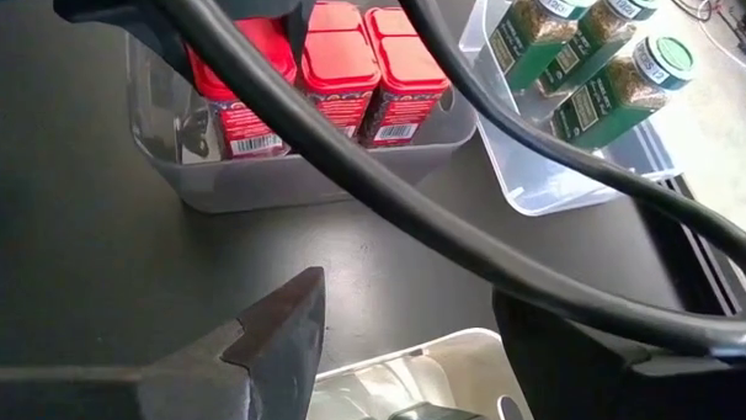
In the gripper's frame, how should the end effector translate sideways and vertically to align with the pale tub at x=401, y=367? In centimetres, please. Aligning the claw with the pale tub at x=401, y=367 in the gripper's frame takes 0.8 centimetres right and 13.5 centimetres down.
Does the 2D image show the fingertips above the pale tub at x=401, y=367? Yes.
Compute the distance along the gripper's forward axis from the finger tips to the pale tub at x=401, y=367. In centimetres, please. The approach-axis offset between the TCP and the pale tub at x=401, y=367 is 12.3 centimetres.
